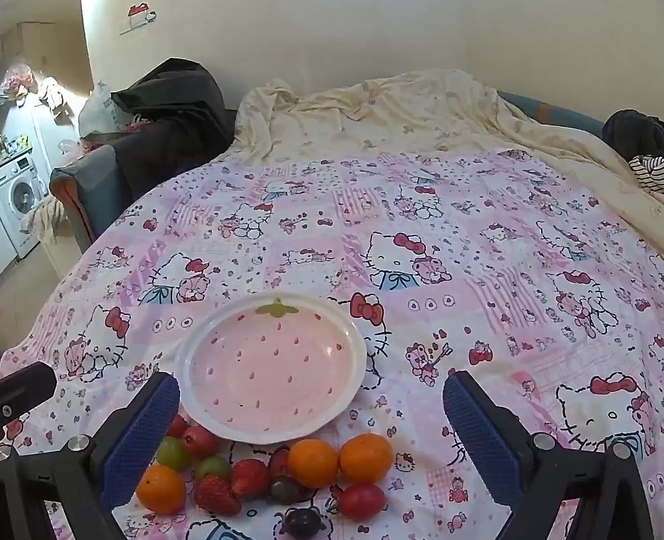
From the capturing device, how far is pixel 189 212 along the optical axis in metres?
0.573

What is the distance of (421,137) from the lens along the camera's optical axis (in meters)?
1.066

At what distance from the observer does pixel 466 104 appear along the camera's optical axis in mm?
1203

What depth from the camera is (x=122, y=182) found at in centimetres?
59.0

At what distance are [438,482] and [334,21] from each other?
1.809m

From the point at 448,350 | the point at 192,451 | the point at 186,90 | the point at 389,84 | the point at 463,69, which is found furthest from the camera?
the point at 463,69

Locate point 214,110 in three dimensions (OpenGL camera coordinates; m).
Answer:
(-0.454, 0.638, -1.098)

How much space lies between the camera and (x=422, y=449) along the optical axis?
22.7 centimetres

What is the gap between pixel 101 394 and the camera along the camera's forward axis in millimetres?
261

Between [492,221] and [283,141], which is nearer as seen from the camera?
[492,221]

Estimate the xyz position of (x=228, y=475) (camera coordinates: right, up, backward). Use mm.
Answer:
(-80, -163, -207)

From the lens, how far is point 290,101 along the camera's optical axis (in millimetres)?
1373

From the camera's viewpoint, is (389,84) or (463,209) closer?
(463,209)

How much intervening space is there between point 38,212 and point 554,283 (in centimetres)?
120.2

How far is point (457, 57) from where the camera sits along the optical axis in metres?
1.429

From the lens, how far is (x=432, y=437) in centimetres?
23.2

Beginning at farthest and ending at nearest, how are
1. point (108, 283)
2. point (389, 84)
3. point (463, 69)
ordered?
point (463, 69)
point (389, 84)
point (108, 283)

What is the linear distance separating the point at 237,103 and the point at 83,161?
3.620 feet

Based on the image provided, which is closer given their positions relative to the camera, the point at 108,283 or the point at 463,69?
the point at 108,283

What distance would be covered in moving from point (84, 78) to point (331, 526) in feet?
11.953

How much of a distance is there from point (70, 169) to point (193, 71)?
985mm

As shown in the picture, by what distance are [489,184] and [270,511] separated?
28.52 inches

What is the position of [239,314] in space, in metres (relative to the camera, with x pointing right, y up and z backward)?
(-0.111, -0.053, -0.373)
